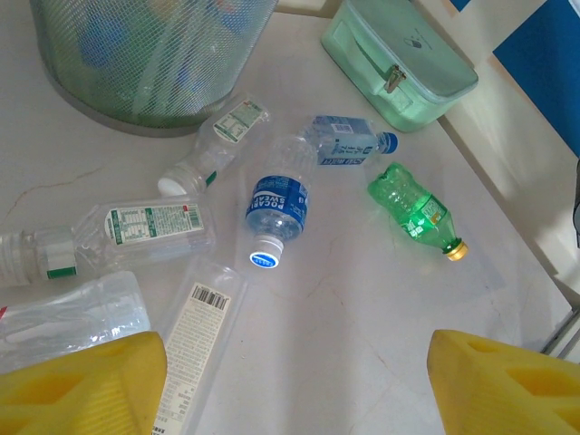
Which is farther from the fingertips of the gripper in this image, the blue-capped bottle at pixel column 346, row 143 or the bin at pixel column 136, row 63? the blue-capped bottle
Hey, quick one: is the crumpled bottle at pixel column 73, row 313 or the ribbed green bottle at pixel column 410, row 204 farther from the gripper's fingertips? the ribbed green bottle
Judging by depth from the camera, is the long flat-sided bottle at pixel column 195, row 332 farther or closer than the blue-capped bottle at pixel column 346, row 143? closer
